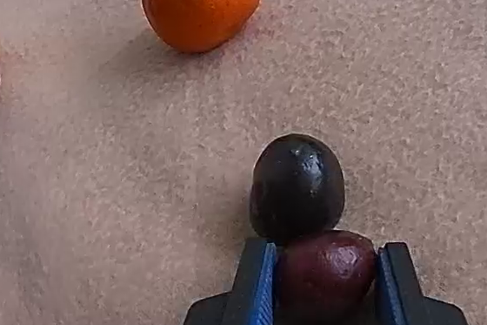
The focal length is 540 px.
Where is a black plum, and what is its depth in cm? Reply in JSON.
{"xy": [298, 179], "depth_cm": 12.7}
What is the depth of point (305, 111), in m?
0.162
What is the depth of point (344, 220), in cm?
13.9
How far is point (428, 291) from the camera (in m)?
0.123
